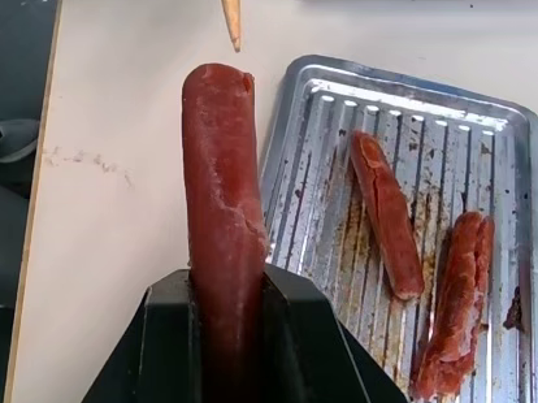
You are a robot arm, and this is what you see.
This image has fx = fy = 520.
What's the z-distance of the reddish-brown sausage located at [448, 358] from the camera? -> Estimated at 20.9 cm.
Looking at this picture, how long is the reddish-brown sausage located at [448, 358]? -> Maybe 8.3 cm.
